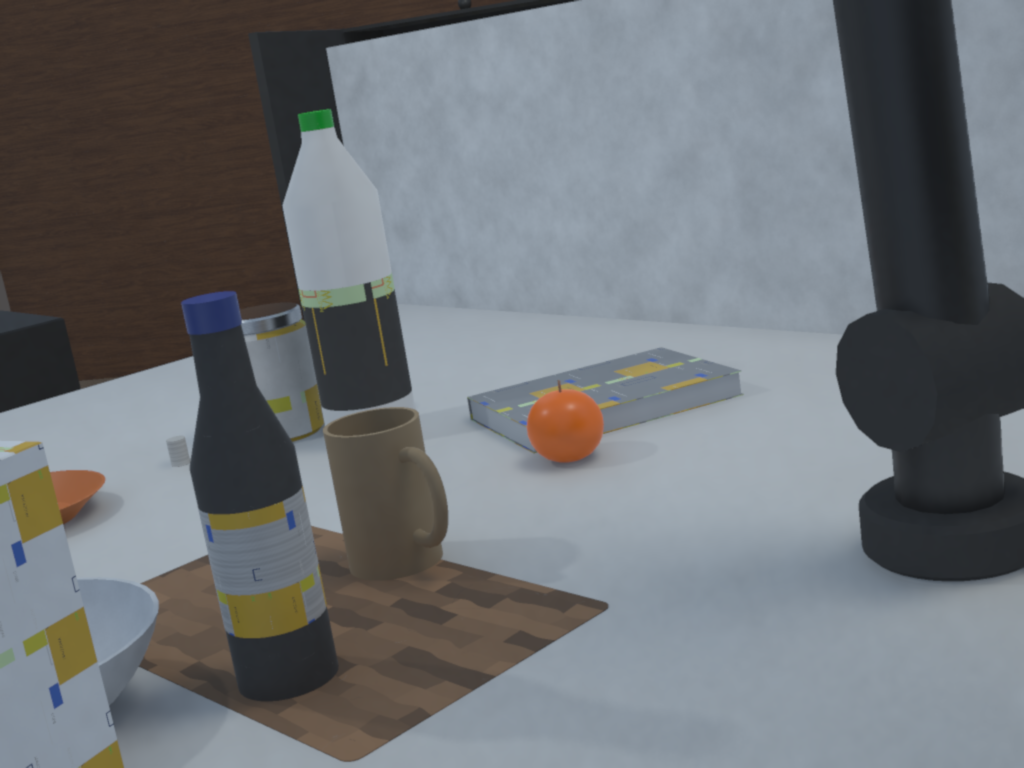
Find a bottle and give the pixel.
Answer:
(344, 277)

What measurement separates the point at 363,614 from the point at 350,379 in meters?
0.385

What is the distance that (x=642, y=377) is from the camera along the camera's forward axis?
1216mm

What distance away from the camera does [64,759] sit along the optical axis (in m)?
0.587

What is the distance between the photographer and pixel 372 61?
1814 mm

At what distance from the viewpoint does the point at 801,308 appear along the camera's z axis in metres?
1.385

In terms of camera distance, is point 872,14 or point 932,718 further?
point 872,14

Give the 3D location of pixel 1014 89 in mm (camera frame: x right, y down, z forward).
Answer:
(448, -263, 1147)

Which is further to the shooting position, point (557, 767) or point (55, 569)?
point (557, 767)

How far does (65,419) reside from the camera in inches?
59.63

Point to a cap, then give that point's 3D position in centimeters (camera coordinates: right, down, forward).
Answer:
[178, 451], at (-32.2, 6.5, 124.1)

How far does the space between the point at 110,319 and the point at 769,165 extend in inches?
153.99

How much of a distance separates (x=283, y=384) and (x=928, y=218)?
701 mm

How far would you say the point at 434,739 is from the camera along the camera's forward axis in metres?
0.670

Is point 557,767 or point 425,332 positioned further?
point 425,332

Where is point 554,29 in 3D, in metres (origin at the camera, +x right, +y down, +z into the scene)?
(0.051, -0.424, 1.539)

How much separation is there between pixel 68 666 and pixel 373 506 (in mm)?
308

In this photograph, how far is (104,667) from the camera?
695mm

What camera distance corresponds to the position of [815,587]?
77.7 cm
